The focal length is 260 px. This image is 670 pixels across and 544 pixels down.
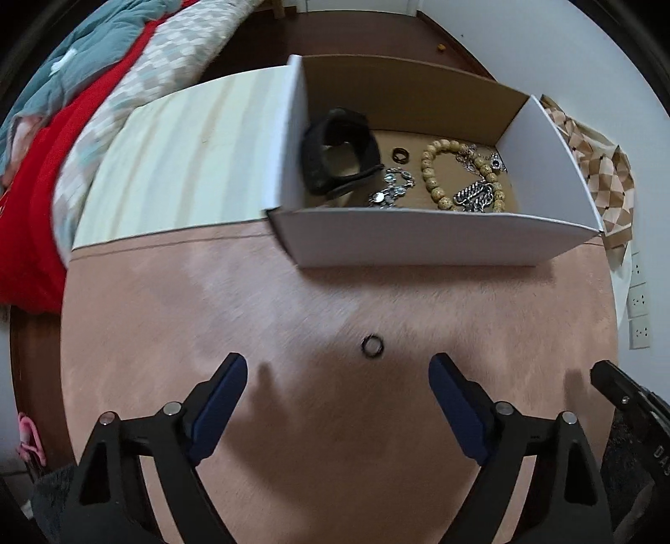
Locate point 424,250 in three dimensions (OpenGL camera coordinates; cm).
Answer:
(4.4, 1.7, -12.4)

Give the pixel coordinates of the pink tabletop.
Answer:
(209,317)

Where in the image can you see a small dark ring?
[372, 346]

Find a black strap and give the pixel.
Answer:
(337, 152)

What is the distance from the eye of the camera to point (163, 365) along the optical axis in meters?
0.136

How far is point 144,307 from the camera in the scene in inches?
5.71

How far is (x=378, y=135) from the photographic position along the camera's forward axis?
0.577 ft

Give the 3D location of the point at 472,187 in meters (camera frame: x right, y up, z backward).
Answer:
(0.103, 0.074, -0.166)

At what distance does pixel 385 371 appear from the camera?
139 millimetres

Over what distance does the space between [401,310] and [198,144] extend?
0.704ft

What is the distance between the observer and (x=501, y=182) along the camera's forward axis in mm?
170

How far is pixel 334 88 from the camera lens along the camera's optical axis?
137 mm

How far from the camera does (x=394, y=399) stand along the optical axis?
13.5 cm

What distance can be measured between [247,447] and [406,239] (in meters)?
0.148

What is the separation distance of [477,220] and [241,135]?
192 millimetres

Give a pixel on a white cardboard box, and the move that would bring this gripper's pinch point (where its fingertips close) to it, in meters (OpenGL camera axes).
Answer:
[418, 240], offset (0.037, 0.054, 0.020)

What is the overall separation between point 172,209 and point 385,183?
0.527 ft

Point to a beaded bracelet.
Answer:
(440, 167)

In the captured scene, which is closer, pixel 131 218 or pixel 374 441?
pixel 374 441

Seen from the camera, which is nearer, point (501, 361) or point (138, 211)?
point (501, 361)

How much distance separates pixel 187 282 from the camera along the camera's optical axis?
0.492 ft

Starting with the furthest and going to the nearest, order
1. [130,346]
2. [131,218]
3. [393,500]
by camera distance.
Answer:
1. [131,218]
2. [130,346]
3. [393,500]
